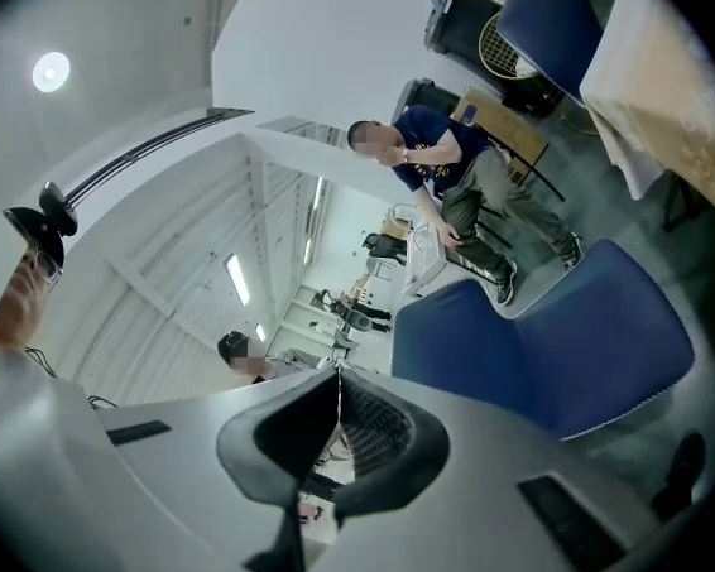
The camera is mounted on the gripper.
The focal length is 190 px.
### Give the 3D distance separating the surface at x=471, y=345 and the surface at x=248, y=313.
4.20 meters

### Report the depth value at the surface at x=492, y=219.
1.28 meters

### How far from the camera would you say the surface at x=471, y=345 is?
0.43 meters

### Distance of the surface at x=498, y=216 from the lens?
1.25 meters

### The surface at x=248, y=313 is how far from the camera?
3.69 meters

### How far away from the viewer does the surface at x=181, y=207 sit?
1.27 meters

